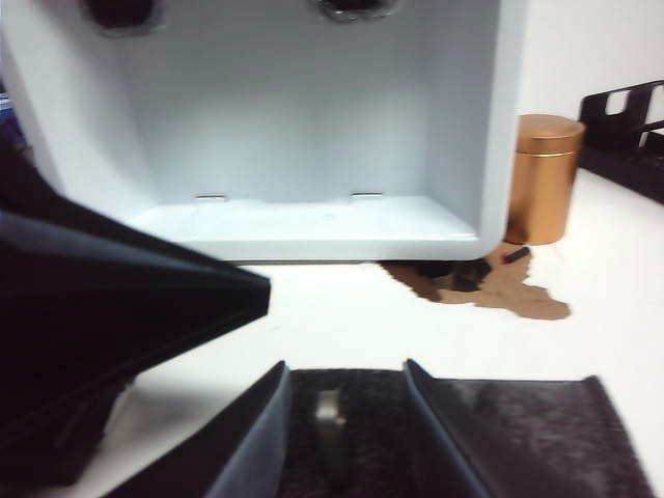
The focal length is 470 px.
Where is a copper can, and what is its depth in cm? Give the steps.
Location: (550, 144)
Opposite edges: (537, 244), (553, 116)
Size in pixels = √((553 - 537)² + (244 - 116)²) = 129 px
Physical size ≈ 7.2 cm
Depth = focal length · physical size / size in pixels = 470 · 7.2 / 129 = 26.2 cm
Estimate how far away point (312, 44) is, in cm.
23.7
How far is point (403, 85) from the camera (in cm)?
24.6
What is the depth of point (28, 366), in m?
0.089
